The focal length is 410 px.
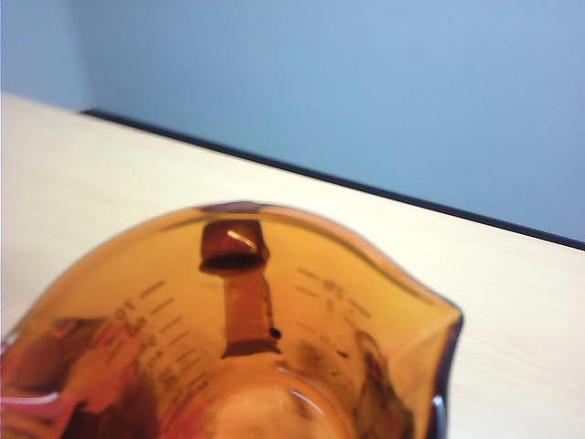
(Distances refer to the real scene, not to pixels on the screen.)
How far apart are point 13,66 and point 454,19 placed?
952 mm

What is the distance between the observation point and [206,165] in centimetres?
69.3

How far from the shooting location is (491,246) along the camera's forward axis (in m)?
0.547

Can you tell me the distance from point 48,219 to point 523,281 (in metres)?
0.613

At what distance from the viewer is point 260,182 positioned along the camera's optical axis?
655mm

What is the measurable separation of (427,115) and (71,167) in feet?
1.976

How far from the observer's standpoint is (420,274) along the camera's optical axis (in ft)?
1.640

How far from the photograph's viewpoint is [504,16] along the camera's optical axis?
603mm

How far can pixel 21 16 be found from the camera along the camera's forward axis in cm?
90.9

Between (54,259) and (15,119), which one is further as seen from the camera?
(15,119)

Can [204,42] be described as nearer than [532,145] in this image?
No

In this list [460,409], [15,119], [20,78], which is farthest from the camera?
[20,78]

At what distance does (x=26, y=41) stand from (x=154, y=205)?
66.1 cm

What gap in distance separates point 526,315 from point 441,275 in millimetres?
97

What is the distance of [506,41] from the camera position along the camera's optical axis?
0.620m

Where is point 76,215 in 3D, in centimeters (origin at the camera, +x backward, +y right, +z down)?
(-57.4, -30.4, -0.4)

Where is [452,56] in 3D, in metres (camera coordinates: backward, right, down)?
(-0.660, 0.245, -0.256)

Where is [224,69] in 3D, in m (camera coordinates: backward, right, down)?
(-0.853, -0.150, -0.305)

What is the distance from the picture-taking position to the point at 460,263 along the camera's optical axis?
519 millimetres

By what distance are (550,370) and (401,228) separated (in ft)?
0.783

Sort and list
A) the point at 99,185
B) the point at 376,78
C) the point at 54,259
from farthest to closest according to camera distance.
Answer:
the point at 376,78
the point at 99,185
the point at 54,259

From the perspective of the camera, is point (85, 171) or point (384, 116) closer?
point (85, 171)

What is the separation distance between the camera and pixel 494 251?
21.19 inches
